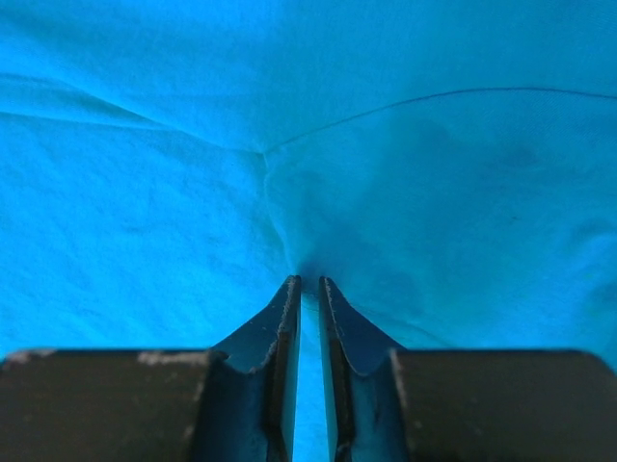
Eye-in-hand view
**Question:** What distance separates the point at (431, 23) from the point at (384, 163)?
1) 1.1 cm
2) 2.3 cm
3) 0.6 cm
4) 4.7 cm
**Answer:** 4

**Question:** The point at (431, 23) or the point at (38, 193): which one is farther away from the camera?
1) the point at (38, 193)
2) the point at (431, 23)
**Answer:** 1

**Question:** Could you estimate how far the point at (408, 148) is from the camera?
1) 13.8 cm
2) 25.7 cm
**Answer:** 1

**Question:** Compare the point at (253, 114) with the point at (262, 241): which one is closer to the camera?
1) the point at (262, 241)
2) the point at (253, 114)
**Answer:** 2

